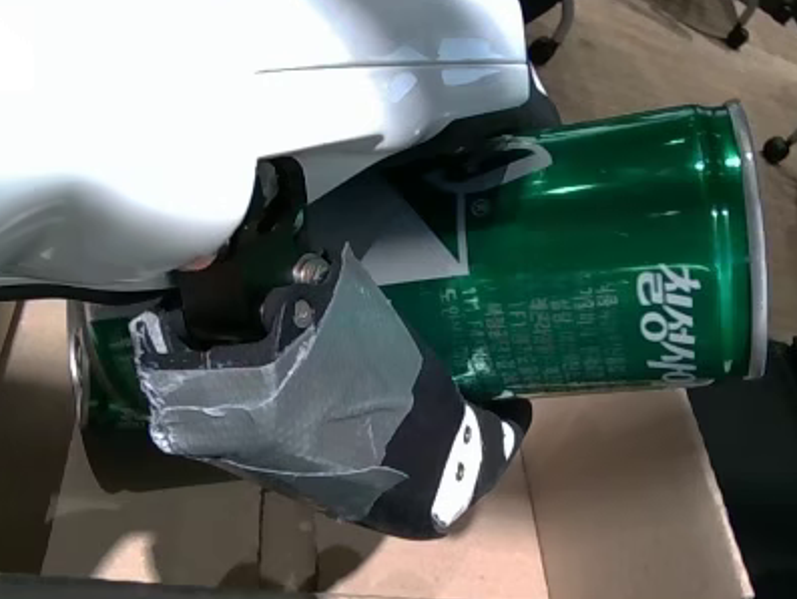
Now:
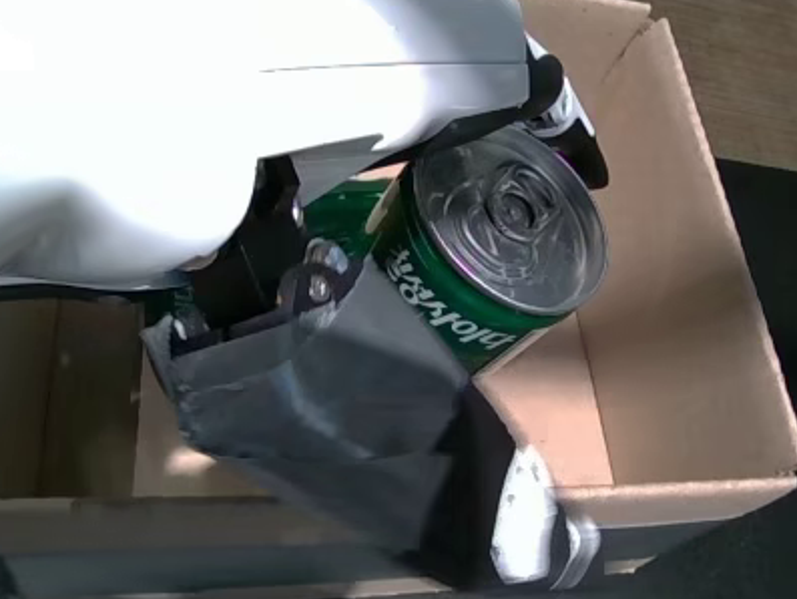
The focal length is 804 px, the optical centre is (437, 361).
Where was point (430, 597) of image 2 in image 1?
out of view
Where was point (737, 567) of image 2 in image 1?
out of view
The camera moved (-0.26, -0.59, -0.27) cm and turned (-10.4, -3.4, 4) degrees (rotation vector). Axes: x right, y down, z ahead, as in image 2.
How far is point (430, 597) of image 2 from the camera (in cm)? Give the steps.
In image 1: out of view, so can't triangulate
Depth ≈ 27.6 cm
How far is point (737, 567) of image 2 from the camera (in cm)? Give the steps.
In image 1: out of view, so can't triangulate
Depth ≈ 32.1 cm
